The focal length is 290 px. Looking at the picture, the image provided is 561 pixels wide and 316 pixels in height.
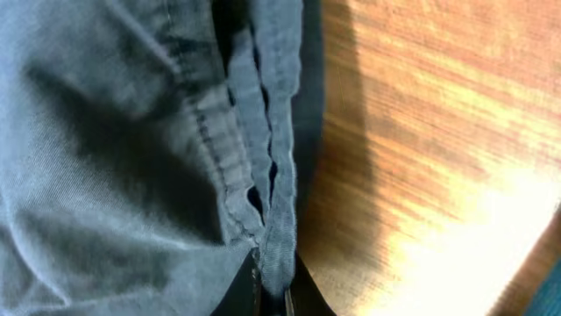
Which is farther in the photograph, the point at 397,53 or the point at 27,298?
the point at 27,298

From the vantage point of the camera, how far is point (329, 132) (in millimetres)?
85

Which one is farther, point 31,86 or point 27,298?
point 27,298

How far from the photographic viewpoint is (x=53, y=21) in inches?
3.94

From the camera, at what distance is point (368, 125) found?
0.08m

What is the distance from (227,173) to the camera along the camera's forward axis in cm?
9.9

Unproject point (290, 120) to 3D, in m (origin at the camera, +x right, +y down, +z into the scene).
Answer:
(0.004, -0.011, 0.087)

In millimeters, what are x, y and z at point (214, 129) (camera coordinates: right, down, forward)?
(-22, -9, 97)

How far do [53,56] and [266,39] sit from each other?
0.08 metres

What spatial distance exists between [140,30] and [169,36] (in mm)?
11

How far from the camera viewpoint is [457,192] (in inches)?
3.04

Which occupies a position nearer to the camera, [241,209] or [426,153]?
[426,153]

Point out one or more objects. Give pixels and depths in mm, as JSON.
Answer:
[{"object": "stitched hem", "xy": [279, 202], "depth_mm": 91}]

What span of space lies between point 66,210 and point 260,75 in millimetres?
95

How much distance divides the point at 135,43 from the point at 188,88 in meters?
0.02

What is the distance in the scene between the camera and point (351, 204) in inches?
3.44

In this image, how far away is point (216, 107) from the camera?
3.76 inches

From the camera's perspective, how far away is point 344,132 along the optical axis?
0.273 ft
